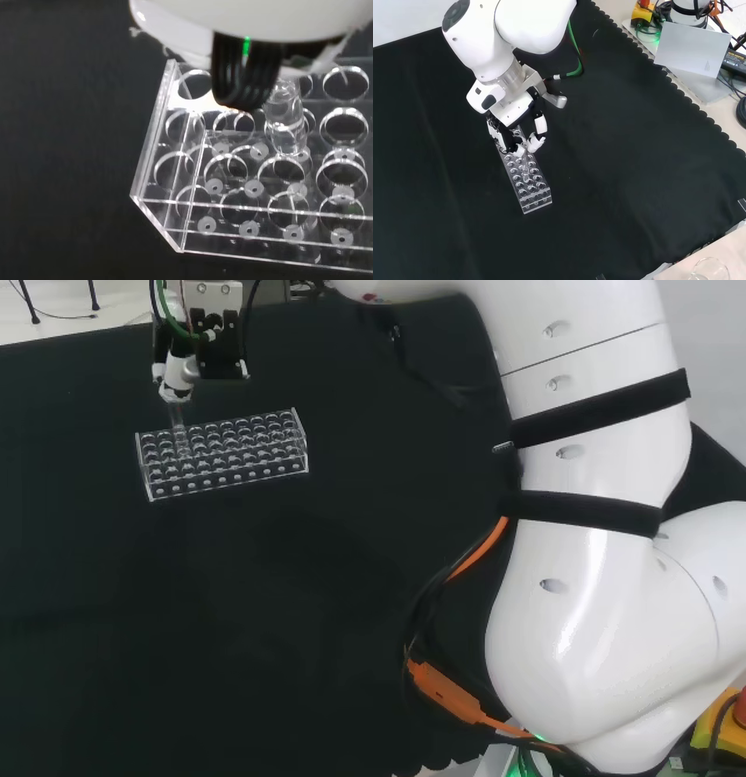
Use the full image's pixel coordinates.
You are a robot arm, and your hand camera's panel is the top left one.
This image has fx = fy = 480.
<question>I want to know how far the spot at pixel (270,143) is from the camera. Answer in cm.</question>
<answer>28.4 centimetres</answer>
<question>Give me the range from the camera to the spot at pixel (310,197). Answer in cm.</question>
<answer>26.1 centimetres</answer>
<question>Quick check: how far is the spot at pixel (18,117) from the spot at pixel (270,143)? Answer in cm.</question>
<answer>19.2 centimetres</answer>
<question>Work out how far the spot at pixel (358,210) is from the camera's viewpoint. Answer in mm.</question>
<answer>250 millimetres</answer>
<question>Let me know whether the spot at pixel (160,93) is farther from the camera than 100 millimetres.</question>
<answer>yes</answer>
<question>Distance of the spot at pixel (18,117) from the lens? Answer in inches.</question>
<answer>14.2 inches</answer>
